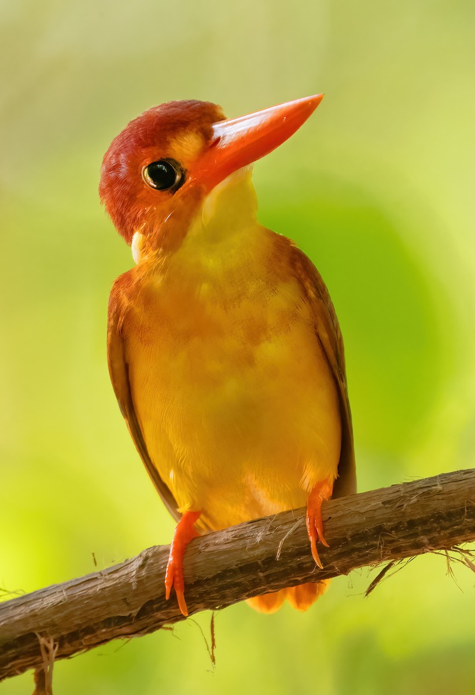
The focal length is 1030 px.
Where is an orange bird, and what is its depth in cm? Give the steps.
Pixel: (221, 330)
Endpoints: (179, 101), (273, 608)
Apparent size = √((273 - 179)² + (608 - 101)²) = 516 px
Physical size ≈ 11.0 cm
Distance from the camera = focal length × physical size / apparent size = 1030 × 11.0 / 516 = 22.0 cm
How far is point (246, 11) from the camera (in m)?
0.273
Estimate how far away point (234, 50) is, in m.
0.273
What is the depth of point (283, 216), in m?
0.259
